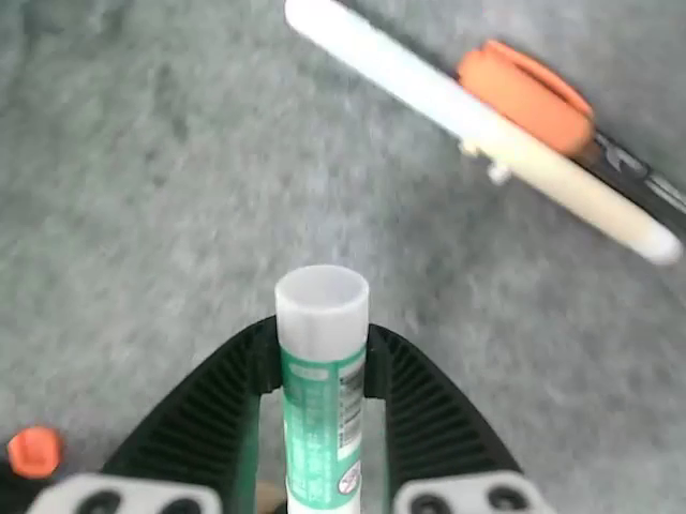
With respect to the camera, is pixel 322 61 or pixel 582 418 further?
pixel 582 418

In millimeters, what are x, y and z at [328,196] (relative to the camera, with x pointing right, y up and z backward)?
(-8, 20, -160)

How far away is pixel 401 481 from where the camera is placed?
3.22 inches

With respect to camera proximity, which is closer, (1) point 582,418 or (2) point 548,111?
(2) point 548,111

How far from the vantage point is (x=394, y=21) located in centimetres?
13.8

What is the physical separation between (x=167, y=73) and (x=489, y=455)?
133 mm

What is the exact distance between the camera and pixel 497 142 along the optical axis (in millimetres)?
144

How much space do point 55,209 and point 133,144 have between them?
37 mm

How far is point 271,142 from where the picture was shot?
0.500 feet

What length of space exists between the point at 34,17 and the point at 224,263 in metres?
0.09

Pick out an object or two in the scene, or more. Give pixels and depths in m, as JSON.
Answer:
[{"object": "white pen", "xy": [428, 91], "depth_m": 0.139}, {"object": "glue stick", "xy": [323, 305], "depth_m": 0.110}]

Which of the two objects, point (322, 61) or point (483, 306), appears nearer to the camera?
point (322, 61)

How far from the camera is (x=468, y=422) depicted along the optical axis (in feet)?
0.30

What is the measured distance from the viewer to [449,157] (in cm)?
15.4

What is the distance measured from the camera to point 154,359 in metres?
0.18

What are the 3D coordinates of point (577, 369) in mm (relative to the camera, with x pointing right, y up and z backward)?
(86, -43, -186)

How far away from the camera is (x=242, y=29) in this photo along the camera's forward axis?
13.9cm

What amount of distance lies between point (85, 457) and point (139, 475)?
0.511ft
